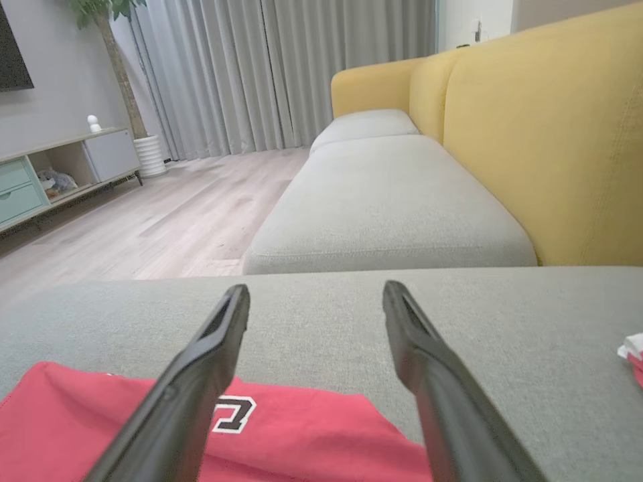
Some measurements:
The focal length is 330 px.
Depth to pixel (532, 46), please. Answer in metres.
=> Approximately 0.710 m
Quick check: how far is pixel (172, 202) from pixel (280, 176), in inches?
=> Approximately 32.1 in
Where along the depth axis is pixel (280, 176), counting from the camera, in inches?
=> Approximately 102.6 in
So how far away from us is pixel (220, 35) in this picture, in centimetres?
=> Approximately 337.0 cm
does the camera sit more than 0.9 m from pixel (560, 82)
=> No
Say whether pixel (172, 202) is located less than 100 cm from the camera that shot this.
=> No
